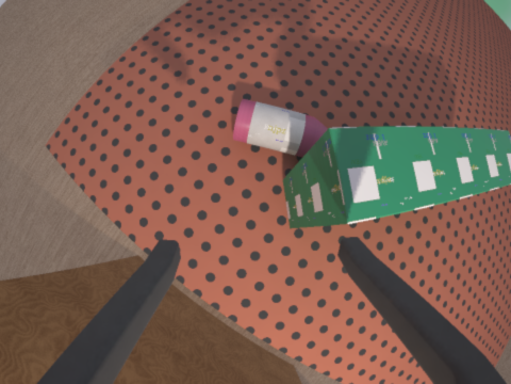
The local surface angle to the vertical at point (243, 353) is 0 deg.
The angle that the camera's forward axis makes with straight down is 10 deg.
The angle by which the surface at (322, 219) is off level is 90 deg.
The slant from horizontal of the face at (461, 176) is 0 deg.
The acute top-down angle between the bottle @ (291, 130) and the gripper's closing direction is 14 deg.
